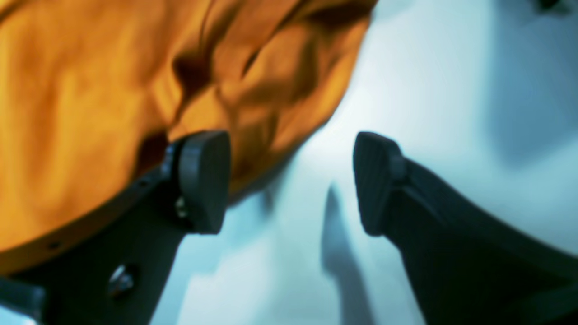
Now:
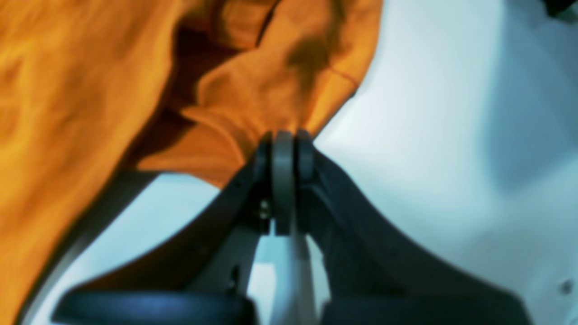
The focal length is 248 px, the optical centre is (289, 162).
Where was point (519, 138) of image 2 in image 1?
[518, 124]
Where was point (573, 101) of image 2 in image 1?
[572, 87]
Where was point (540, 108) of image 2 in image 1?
[538, 95]
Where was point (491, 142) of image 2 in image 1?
[491, 129]
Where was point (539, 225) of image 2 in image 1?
[542, 203]
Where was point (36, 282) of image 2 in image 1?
hidden
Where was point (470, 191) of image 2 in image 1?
[472, 173]
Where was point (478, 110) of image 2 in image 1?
[477, 101]
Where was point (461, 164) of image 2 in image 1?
[462, 149]
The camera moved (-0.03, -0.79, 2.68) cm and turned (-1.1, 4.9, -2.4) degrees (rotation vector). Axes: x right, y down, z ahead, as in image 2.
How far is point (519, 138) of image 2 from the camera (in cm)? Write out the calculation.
Match in image 1: (518, 124)
Lens distortion: small
With the camera's turn undone = (518, 124) rotated by (1.1, -4.9, 2.4) degrees = (483, 131)
Disparity in x = 483 - 519 = -36 px
Pixels from centre = 483 - 289 = 194 px
Depth = (focal length * move right - pixels from centre * move ahead) / disparity = (248 * (-0.03) - 194 * 2.68) / (-36) = (-7.44 - 519.92) / (-36) = -527.36 / (-36) = 14.6 cm
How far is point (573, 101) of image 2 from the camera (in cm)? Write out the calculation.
Match in image 1: (572, 87)
Lens distortion: too large to triangulate
Estimated depth ≈ 16.1 cm
